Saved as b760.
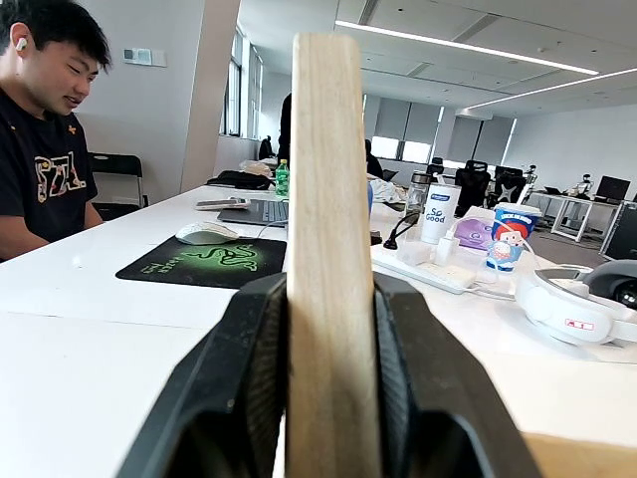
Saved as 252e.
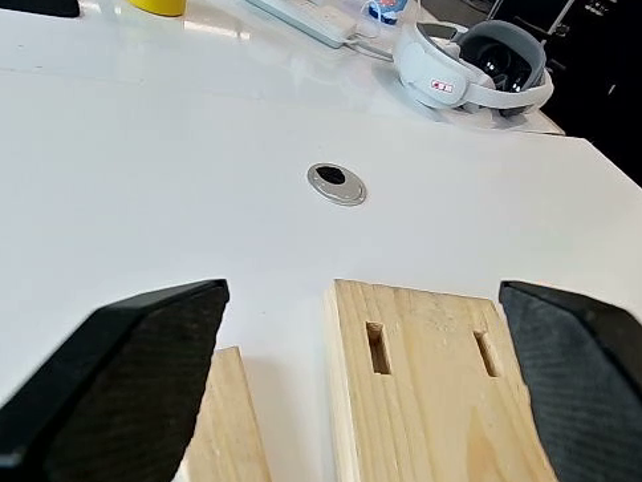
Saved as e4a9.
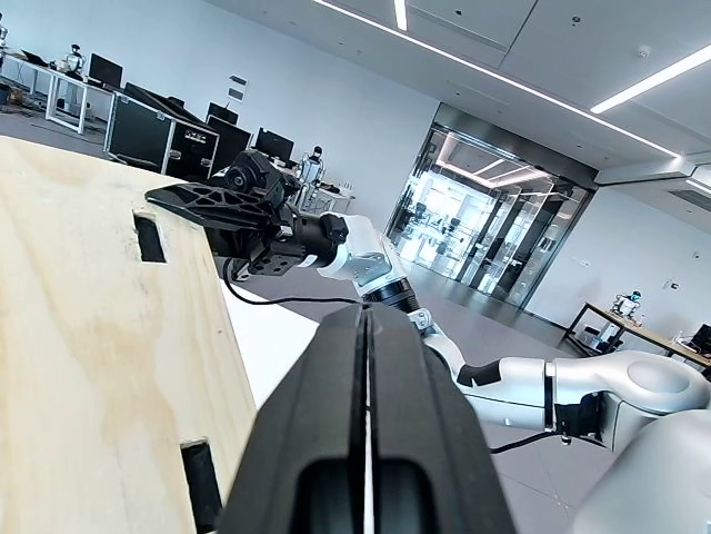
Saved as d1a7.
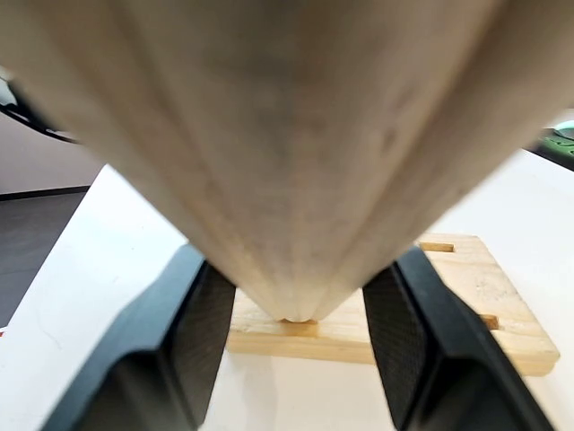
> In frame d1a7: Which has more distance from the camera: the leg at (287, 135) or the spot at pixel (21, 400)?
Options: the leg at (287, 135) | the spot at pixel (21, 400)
the spot at pixel (21, 400)
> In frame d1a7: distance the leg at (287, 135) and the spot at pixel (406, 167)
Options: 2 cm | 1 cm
2 cm
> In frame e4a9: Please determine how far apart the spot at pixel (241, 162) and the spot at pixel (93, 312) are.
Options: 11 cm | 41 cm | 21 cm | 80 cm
21 cm
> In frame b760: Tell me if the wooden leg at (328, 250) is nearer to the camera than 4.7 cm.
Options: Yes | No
No
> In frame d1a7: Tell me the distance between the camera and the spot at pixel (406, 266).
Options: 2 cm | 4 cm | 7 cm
7 cm
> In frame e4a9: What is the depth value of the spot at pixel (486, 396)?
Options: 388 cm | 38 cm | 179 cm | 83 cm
38 cm
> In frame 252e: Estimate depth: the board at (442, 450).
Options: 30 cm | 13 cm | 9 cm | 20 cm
20 cm
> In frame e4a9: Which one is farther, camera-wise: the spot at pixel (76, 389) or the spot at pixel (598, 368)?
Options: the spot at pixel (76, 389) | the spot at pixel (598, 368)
the spot at pixel (598, 368)
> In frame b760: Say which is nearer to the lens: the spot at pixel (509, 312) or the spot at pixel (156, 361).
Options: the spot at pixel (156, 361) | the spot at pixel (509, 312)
the spot at pixel (156, 361)
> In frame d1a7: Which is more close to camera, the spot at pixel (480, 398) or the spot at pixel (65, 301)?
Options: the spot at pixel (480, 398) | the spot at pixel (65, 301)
the spot at pixel (480, 398)
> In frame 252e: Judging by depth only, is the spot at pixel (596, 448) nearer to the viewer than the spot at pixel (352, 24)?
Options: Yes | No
Yes
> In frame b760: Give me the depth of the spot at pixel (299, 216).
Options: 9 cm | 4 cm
9 cm
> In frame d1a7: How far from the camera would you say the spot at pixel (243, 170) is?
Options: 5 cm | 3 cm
5 cm
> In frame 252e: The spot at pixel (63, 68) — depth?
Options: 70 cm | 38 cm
38 cm
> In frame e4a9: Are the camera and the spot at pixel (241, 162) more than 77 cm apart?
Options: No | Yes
No
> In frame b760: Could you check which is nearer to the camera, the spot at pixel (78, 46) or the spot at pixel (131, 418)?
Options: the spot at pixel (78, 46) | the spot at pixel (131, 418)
the spot at pixel (131, 418)
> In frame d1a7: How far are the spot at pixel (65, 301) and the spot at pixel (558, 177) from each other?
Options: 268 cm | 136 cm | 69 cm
69 cm
